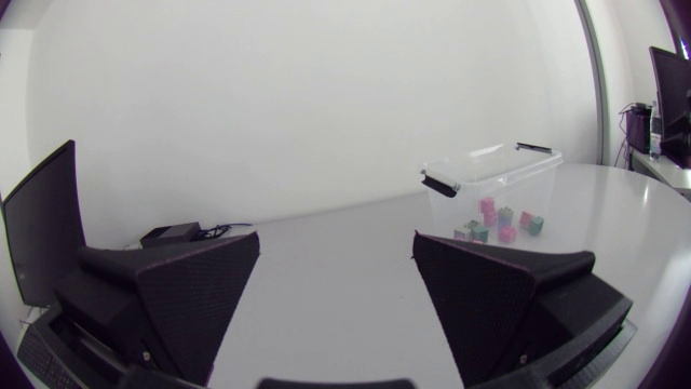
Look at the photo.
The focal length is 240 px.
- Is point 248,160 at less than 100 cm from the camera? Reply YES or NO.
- YES
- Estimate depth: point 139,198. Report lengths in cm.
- 79.3 cm
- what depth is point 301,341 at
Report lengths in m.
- 0.306 m
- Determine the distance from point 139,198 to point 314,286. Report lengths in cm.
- 87.4 cm
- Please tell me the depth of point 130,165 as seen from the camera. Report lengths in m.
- 0.759 m
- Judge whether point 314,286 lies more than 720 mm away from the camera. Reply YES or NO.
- NO
